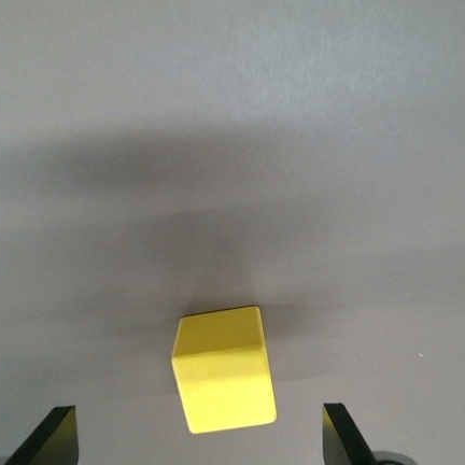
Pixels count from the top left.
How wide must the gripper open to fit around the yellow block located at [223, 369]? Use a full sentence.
The yellow block located at [223, 369] is roughly 5.0 cm across.
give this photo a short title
yellow block on grey surface
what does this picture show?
it shows a yellow block on a smooth grey surface, with two dark gripper fingers at the bottom edge.
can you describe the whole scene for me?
a single yellow block sits on a plain grey surface, with soft shadows spreading out behind it. the dark tips of a gripper poke in at the bottom left and bottom right. the rest of the surface is pretty much empty.
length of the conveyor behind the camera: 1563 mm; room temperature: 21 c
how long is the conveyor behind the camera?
the conveyor is 1563 mm long.
